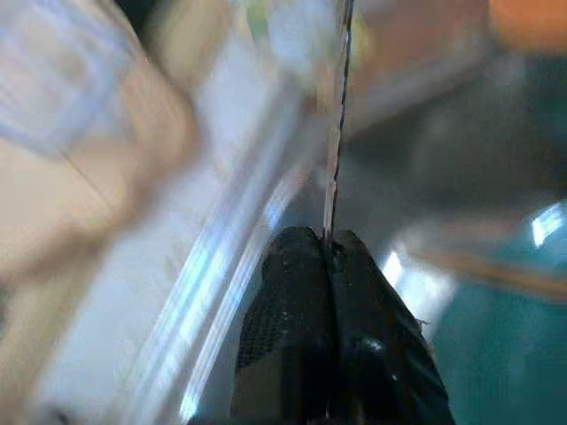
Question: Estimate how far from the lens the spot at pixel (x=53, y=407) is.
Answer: 352 mm

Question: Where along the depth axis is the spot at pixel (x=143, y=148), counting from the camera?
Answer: 370 mm

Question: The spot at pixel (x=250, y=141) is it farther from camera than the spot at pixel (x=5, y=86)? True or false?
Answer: true

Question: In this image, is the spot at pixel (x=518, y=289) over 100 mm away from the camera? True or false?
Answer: true

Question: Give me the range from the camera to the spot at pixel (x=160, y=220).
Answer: 394 mm

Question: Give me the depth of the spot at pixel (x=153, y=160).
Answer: 375 mm

